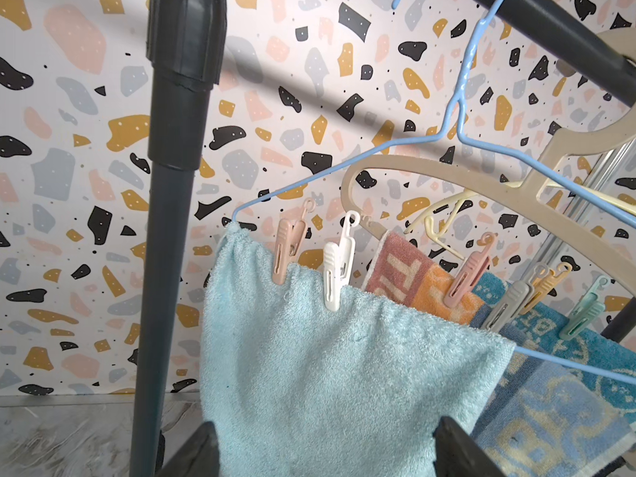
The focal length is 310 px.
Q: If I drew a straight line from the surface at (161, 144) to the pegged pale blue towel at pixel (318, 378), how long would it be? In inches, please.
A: ~8.0in.
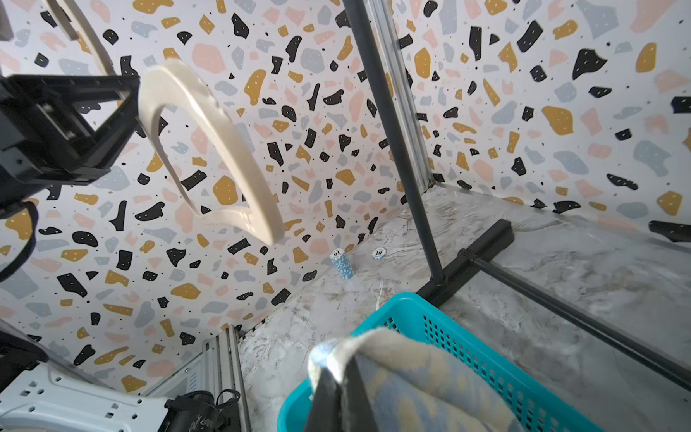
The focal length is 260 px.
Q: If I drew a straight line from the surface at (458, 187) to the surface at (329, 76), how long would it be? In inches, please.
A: ~18.1in.
